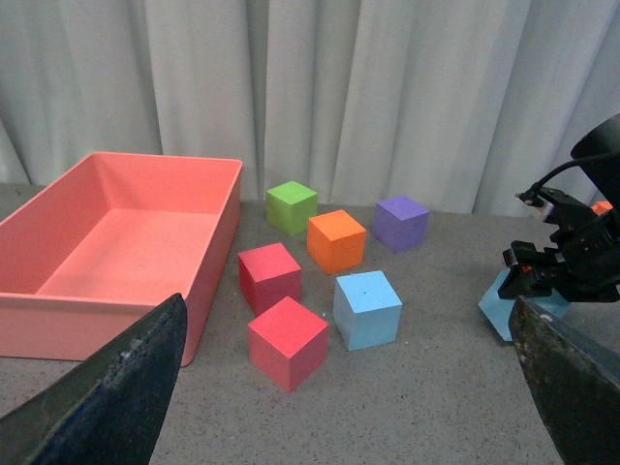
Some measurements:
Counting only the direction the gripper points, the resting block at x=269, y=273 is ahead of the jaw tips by 29.3 centimetres.
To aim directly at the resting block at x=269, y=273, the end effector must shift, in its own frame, down.
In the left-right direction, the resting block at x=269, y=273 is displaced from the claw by 5.6 centimetres to the left.
